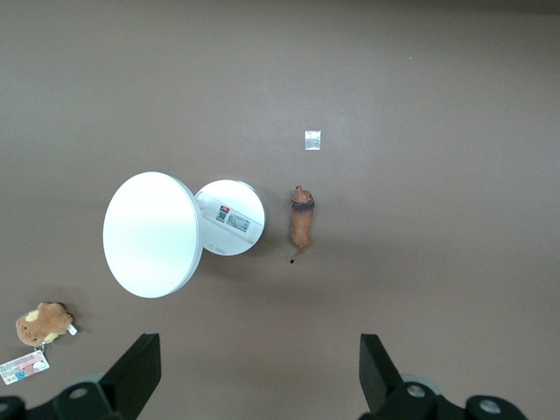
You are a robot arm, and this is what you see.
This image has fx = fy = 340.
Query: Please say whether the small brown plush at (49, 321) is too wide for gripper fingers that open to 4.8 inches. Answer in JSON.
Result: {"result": false}
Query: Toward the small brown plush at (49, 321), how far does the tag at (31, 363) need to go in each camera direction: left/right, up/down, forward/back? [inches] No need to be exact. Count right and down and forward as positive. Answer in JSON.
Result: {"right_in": 2, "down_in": -3, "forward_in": -1}
